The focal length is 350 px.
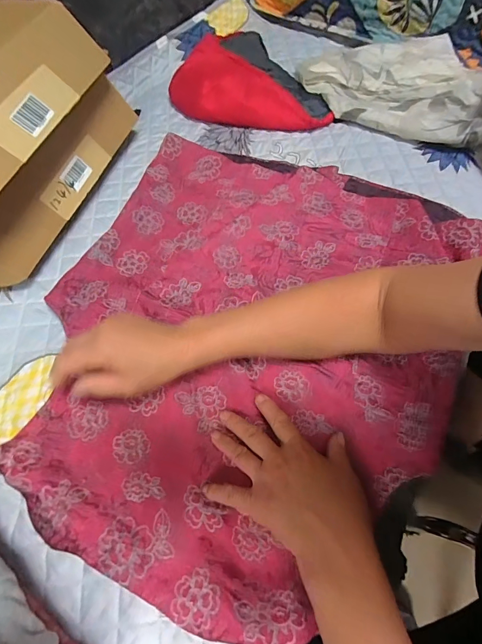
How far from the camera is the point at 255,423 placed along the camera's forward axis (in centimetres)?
38.7

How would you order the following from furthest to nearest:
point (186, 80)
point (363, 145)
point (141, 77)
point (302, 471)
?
point (141, 77), point (186, 80), point (363, 145), point (302, 471)

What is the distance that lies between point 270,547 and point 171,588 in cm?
9.9

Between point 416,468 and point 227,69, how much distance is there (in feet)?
2.400

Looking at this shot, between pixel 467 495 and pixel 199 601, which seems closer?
pixel 199 601

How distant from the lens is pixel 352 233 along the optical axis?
51.8 cm

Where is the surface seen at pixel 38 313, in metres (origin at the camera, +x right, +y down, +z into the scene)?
(-0.274, -0.011, 0.495)

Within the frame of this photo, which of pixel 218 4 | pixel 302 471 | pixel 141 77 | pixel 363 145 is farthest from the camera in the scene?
pixel 218 4

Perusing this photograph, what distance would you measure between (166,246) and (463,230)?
43.1 cm

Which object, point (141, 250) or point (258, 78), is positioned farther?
point (258, 78)

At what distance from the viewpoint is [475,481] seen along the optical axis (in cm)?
74.2

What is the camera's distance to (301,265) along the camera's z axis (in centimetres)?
49.5

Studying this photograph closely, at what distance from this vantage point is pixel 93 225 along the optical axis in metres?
0.565

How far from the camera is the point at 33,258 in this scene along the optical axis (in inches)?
19.98

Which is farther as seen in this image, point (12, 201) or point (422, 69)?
point (422, 69)

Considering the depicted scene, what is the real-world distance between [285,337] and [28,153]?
37.9 cm

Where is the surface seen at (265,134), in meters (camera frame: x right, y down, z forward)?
(0.047, -0.346, 0.654)

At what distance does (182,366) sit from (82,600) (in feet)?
0.782

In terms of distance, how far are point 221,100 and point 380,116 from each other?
289 mm

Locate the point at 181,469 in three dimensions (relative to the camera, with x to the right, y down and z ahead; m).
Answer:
(-0.063, 0.160, 0.378)

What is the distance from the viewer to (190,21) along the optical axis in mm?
835

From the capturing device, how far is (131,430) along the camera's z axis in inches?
15.95

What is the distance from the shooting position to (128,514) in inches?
14.25
